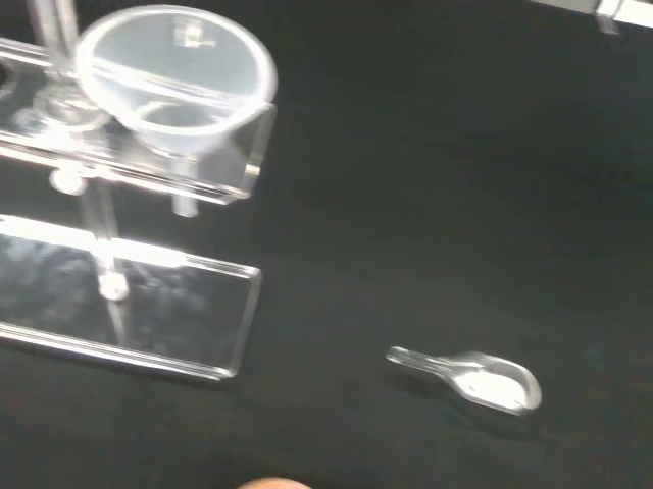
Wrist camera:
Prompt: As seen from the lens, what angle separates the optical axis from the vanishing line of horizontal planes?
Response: 50 degrees.

